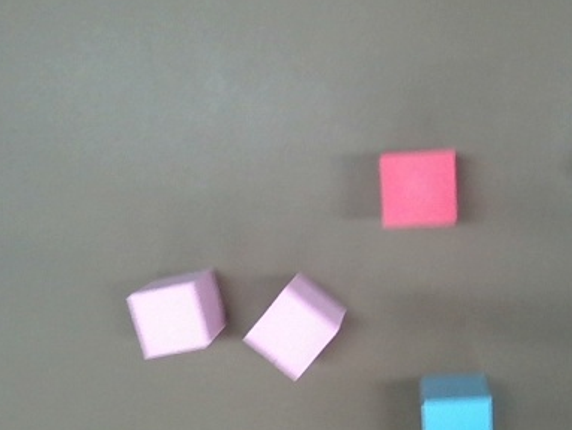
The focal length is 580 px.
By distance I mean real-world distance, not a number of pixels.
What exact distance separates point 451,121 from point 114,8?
0.33 metres

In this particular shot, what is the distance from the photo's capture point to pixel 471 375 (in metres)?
0.54

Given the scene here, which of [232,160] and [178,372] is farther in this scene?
[178,372]

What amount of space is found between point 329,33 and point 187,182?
0.19 m

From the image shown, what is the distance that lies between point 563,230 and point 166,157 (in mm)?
382

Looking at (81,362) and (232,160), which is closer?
(232,160)

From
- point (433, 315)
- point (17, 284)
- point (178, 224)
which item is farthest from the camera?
point (17, 284)

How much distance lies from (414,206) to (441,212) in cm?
2.3

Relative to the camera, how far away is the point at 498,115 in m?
0.52

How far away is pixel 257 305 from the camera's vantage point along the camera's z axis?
1.891ft

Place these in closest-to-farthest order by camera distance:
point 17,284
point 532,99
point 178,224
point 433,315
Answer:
point 532,99 < point 433,315 < point 178,224 < point 17,284

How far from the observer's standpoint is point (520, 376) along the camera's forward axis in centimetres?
53.7

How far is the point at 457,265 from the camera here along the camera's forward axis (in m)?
0.54

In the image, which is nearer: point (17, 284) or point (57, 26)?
point (57, 26)

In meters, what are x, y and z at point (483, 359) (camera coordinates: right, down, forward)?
(0.193, 0.141, 0.541)

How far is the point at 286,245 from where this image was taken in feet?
1.85

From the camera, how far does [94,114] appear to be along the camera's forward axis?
58.2cm

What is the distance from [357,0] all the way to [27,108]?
1.079 ft

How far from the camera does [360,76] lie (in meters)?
0.53

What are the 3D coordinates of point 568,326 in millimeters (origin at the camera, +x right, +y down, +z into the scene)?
(271, 107, 523)

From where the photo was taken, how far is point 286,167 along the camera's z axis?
0.56 meters

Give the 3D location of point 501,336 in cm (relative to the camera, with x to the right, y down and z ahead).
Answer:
(20.9, 11.8, 53.6)

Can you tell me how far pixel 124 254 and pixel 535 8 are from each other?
0.45 meters
